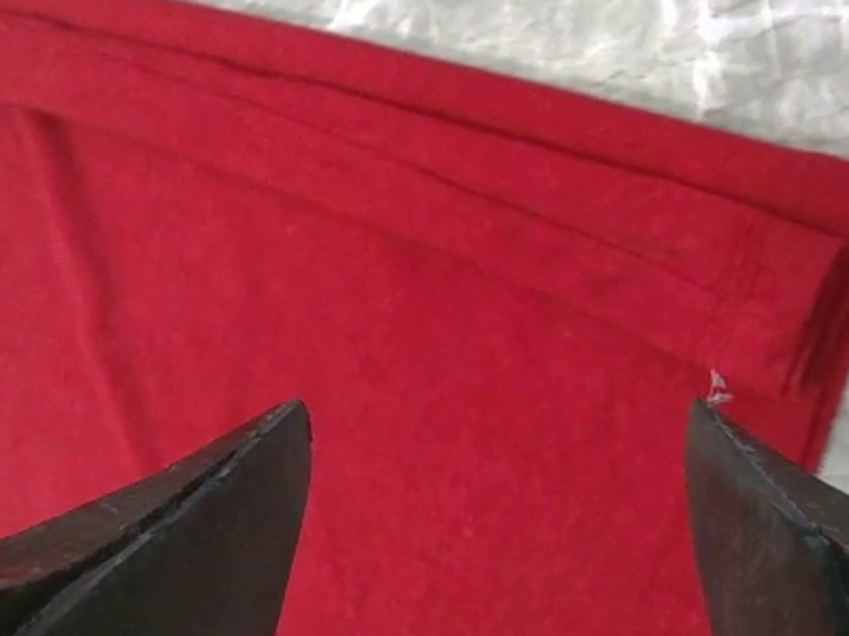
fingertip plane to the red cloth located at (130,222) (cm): 16
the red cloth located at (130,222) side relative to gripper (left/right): left
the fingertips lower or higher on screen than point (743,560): higher
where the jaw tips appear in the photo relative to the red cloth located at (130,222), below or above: below
